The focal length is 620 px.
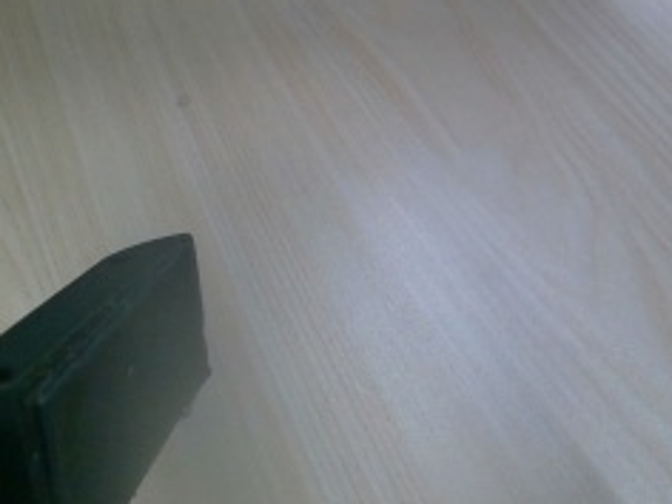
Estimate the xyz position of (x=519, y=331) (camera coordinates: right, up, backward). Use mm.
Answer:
(54, -24, -178)

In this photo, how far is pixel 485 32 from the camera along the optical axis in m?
0.237

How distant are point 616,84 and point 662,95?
0.056 ft

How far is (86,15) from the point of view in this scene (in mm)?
279

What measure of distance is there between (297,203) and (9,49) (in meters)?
0.153

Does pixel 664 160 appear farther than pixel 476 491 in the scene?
Yes

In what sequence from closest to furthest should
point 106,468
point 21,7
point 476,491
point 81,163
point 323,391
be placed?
point 106,468, point 476,491, point 323,391, point 81,163, point 21,7

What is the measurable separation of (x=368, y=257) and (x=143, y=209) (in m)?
0.082

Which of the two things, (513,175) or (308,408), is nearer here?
(308,408)

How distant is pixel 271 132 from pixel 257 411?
101 millimetres

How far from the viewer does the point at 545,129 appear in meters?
0.210

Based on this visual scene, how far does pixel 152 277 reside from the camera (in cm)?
8.2

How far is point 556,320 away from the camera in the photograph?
0.580 feet

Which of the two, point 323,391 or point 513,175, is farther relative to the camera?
point 513,175

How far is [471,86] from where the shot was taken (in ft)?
0.738

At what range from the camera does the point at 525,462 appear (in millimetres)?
161

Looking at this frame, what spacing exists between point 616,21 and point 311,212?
0.144m

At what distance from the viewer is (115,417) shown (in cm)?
7.5

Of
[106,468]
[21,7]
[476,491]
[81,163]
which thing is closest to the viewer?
[106,468]

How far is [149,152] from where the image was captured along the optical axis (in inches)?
9.31

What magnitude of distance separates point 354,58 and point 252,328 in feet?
0.375

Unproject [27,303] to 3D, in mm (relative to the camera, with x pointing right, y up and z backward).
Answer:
(-96, -16, -215)

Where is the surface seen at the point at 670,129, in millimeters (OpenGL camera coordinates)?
(118, 43, -200)
